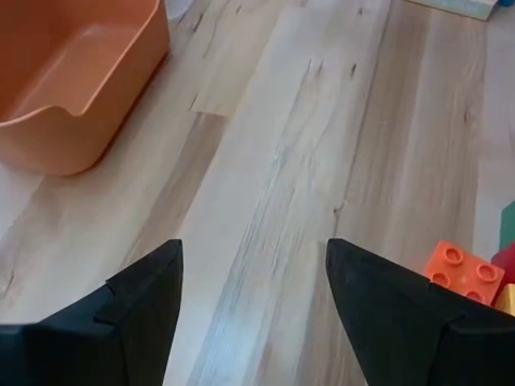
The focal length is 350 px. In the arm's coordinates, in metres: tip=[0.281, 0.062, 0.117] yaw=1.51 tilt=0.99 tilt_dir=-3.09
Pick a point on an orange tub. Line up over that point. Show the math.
Orange tub: at (27, 79)
Going straight down, the gripper lands at: (273, 341)
Error right in the picture ~ -0.215 m
Error up in the picture ~ 0.239 m
Picture right, in the arm's axes = (cos(yaw), sin(yaw)) = (cos(1.51), sin(1.51)) = (0.061, 0.998)
Picture up, in the arm's axes = (-sin(yaw), cos(yaw)) = (-0.998, 0.061)
Move = error right * picture right + error up * picture up = -0.215 * (0.061, 0.998) + 0.239 * (-0.998, 0.061) = (-0.252, -0.200) m
Target = tip + move = (0.281, 0.062) + (-0.252, -0.200) = (0.029, -0.138) m
Distance to move = sqrt((-0.252)**2 + (-0.200)**2) = 0.322 m
Already lined up (within 0.02 m)? 0.322 >= 0.02, so no
